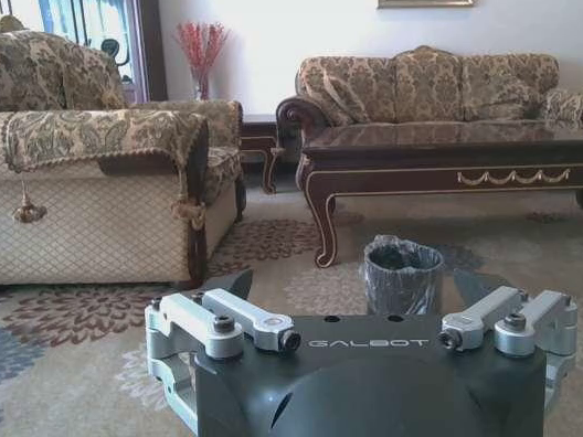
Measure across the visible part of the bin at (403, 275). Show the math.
Actual size ≈ 21.4 cm
Opposite edges: (362, 275), (442, 275)
Size in pixels = 442 - 362 = 80 px
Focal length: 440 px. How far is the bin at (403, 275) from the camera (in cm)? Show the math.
Depth = focal length × actual size / size in pixels = 440 × 21.4 / 80 = 117.7 cm
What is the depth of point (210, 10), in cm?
352.4
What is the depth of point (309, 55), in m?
3.613
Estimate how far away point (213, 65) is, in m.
3.614
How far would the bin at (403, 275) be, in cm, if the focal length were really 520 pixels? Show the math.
Depth = focal length × actual size / size in pixels = 520 × 21.4 / 80 = 139.1 cm
